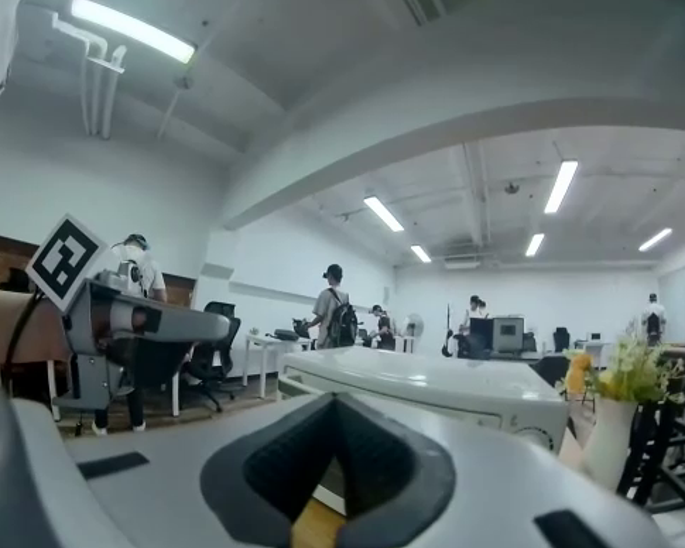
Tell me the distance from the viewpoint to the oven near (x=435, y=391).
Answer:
0.21 m
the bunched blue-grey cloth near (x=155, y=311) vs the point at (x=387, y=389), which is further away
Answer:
Bunched blue-grey cloth not found
